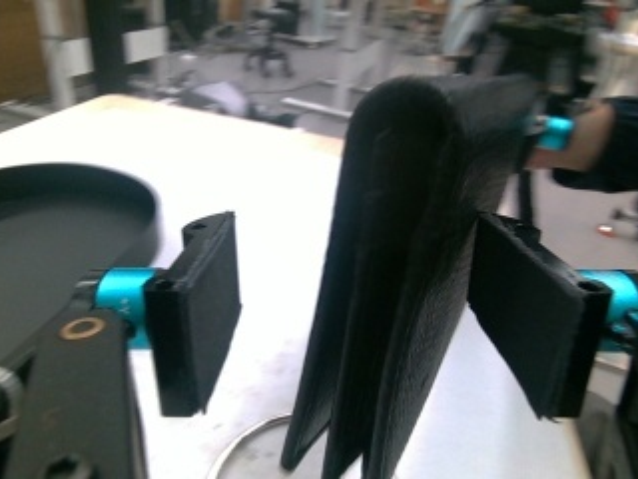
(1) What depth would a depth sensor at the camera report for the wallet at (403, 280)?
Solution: ~8.5 cm
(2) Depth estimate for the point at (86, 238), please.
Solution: ~32.5 cm
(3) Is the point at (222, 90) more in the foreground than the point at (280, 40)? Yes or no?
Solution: yes
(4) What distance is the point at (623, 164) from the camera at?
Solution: ~31.6 cm
